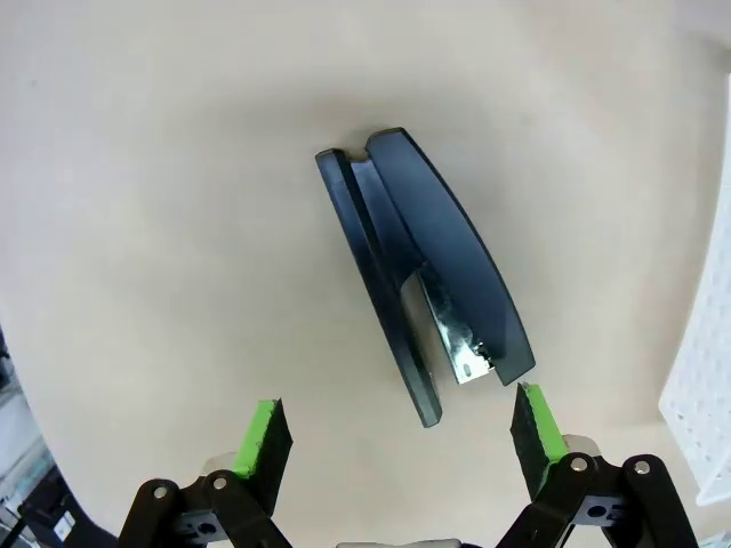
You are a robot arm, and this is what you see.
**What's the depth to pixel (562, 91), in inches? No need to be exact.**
Measured from the camera, pixel (562, 91) is 6in away.

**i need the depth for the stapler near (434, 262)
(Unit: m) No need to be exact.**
From where the picture was taken, the stapler near (434, 262) is about 0.15m away.

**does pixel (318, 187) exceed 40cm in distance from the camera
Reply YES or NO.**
NO.

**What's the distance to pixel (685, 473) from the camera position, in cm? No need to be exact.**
Seen from the camera, pixel (685, 473) lies at a depth of 21cm.

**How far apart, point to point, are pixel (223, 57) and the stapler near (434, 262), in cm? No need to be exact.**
From pixel (223, 57) to the stapler near (434, 262) it is 13cm.

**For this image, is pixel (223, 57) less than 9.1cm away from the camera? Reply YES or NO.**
NO.

